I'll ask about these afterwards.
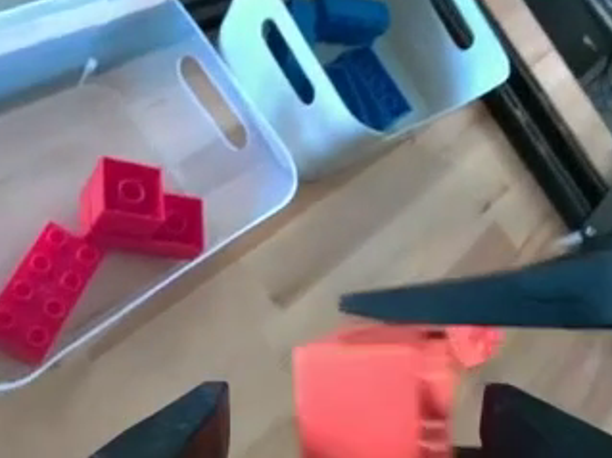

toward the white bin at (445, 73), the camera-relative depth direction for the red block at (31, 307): farther
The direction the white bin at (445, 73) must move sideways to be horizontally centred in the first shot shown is left.
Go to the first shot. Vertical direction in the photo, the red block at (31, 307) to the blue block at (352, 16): up.
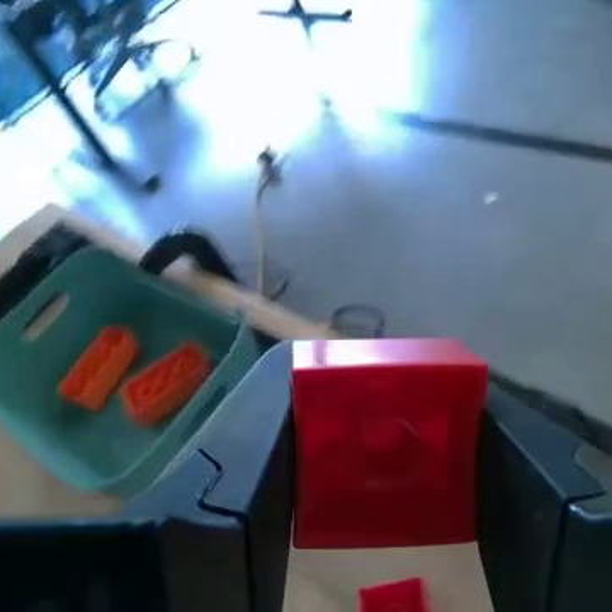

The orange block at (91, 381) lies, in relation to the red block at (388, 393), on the left side of it in the image.
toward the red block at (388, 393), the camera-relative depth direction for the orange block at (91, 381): closer
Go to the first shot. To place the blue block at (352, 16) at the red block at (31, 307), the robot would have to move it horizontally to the left in the image.
